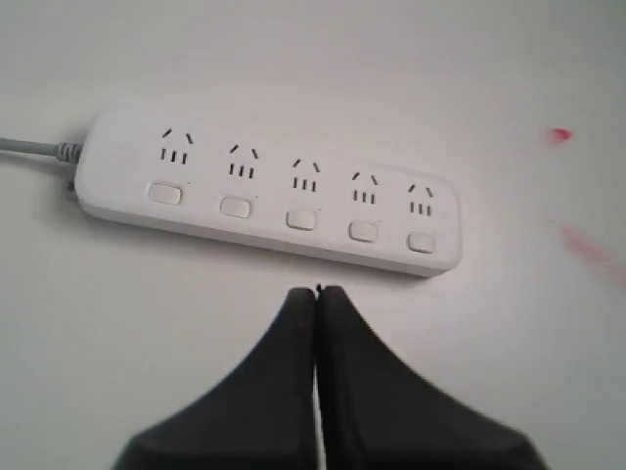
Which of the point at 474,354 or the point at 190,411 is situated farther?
the point at 474,354

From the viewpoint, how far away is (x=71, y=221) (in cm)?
28.6

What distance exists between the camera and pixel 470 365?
32.1 cm

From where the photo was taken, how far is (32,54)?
12.26 inches

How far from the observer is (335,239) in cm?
29.6

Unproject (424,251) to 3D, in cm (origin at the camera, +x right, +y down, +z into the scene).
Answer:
(7.2, 2.4, 30.7)

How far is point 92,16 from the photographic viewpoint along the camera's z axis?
33.2cm

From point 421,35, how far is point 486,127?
95mm

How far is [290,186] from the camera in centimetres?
29.9

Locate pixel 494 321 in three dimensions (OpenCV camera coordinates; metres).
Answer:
(0.127, 0.075, 0.335)

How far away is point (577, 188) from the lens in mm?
396

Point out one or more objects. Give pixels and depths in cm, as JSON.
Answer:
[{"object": "strip", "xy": [268, 190], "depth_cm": 29.5}]

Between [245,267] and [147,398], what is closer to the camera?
[147,398]

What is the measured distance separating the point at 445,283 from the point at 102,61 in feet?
0.91

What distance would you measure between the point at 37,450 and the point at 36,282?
0.284 ft

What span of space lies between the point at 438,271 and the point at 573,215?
0.15 metres

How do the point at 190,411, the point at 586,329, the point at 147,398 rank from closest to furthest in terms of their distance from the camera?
the point at 190,411
the point at 147,398
the point at 586,329

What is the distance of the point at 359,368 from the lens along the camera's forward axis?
7.9 centimetres
